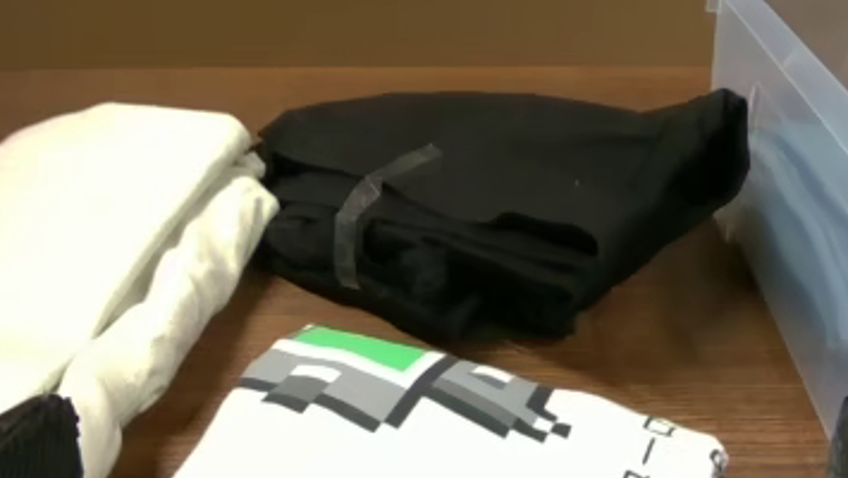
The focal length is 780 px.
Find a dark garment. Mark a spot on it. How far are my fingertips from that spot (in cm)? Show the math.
Where the fingertips would meet: pixel (453, 434), depth ~ 9.5 cm
Dark garment: pixel (509, 228), depth ~ 33.8 cm
Forward = object depth - fingertip depth = 33.8 - 9.5 = 24.3 cm
Right of the fingertips ~ 2.2 cm
Down from the fingertips ~ -0.4 cm
Straight-line distance = sqrt(forward**2 + right**2 + down**2) = sqrt(24.3**2 + 2.2**2 + (-0.4)**2) = 24.4 cm
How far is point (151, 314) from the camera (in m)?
0.31
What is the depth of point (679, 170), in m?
0.33
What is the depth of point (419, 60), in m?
0.62
